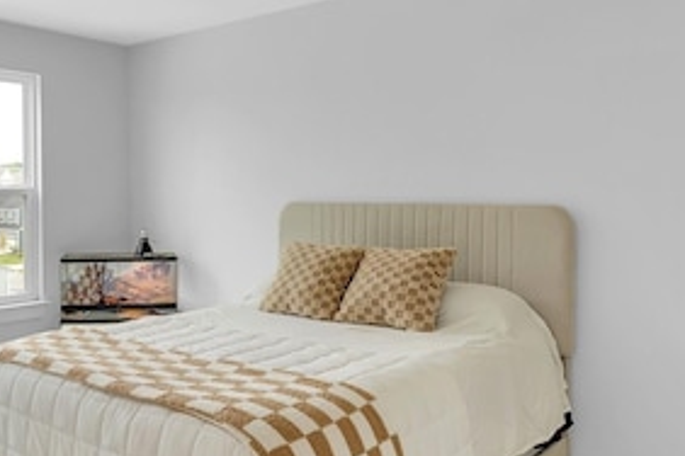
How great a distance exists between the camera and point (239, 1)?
411 centimetres

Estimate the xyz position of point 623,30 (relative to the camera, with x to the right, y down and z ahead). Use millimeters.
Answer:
(1196, -890, 3419)

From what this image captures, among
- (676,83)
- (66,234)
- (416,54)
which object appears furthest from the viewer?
(66,234)

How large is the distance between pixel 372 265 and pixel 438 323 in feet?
1.34

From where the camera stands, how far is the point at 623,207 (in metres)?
3.47

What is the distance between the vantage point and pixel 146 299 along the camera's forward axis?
4756 mm

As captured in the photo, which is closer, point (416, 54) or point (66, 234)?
point (416, 54)

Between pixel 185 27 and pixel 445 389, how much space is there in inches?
126

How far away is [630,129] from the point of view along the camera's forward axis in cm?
343

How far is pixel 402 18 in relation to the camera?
399cm

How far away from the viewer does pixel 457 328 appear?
3.34m

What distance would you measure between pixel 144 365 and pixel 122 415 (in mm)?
420

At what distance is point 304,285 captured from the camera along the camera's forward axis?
364cm

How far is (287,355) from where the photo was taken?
2.81 m

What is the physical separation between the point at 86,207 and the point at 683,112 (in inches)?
143

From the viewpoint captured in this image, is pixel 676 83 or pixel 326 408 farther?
pixel 676 83

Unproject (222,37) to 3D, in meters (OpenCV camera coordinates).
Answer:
(-0.83, -1.30, 4.67)

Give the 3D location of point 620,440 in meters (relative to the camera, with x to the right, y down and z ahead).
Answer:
(1.18, 0.93, 3.54)

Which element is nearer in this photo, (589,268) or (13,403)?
(13,403)

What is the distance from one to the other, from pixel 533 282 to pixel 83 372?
216 cm

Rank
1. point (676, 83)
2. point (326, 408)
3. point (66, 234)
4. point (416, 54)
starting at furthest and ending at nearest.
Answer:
point (66, 234)
point (416, 54)
point (676, 83)
point (326, 408)

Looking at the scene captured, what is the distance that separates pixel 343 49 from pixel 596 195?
5.17ft

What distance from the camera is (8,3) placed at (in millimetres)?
3825
